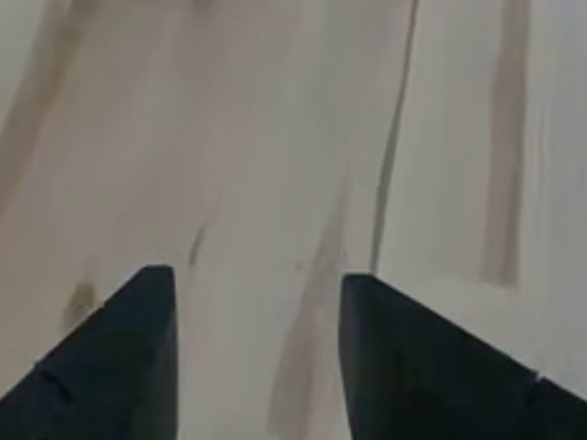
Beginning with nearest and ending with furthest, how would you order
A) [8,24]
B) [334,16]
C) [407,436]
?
[407,436], [8,24], [334,16]

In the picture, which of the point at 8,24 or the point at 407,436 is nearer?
the point at 407,436

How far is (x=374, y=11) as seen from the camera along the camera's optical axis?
325mm

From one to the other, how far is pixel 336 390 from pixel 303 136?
9.1 cm

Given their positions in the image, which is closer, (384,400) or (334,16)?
(384,400)

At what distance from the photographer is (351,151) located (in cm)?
28.7

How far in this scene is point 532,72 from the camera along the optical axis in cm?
31.8

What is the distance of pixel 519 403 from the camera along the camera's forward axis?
74mm

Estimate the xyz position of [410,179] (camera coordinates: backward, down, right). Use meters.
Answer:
(-0.284, -0.014, 0.038)

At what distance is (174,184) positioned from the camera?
27.0 cm

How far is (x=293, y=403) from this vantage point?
23.7 centimetres

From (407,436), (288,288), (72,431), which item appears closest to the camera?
(72,431)

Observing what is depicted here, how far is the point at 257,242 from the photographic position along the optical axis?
0.263 m

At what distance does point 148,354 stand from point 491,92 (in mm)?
252

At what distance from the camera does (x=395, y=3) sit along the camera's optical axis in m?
0.328

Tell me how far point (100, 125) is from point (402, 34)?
122mm

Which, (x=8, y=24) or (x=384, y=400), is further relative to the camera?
(x=8, y=24)

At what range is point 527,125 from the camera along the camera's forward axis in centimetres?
30.3

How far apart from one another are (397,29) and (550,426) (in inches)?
10.53

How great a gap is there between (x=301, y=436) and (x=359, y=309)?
0.470 ft

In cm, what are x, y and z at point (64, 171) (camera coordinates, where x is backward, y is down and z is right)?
(-26.6, -1.6, -7.6)

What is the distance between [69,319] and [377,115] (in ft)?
0.424

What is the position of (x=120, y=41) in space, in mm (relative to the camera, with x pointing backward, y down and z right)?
(-299, -66, -65)
